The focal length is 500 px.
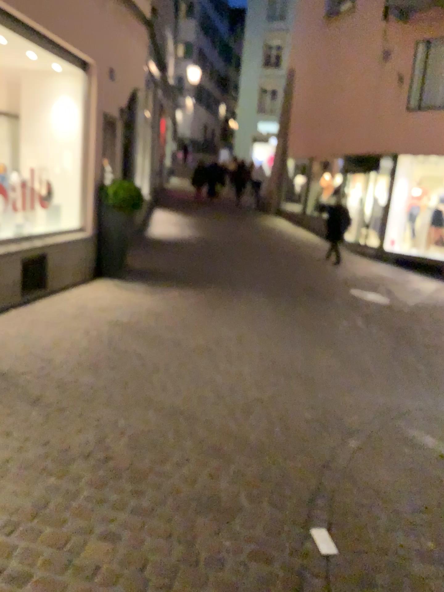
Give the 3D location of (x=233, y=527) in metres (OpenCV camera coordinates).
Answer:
(0.05, 1.03, 2.15)

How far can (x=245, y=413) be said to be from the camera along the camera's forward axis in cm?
348

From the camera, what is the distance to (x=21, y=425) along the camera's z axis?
2.69m

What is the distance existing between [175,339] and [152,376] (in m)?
1.10

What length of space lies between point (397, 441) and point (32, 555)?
260cm

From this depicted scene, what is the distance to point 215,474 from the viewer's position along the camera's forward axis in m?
2.56

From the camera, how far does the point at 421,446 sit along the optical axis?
3496 mm

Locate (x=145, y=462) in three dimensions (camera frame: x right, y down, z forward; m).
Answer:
(-0.39, 0.89, 2.55)

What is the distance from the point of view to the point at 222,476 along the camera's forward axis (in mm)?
2553

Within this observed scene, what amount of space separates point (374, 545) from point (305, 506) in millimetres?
370

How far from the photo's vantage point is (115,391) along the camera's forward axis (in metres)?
3.42

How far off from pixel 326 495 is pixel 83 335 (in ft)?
8.84

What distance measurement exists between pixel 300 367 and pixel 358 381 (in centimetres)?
59

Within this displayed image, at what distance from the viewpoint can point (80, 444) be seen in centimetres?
261

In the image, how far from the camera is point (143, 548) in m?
1.91

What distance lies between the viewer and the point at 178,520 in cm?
212

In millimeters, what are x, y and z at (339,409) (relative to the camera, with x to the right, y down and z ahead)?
(961, 969, 4016)
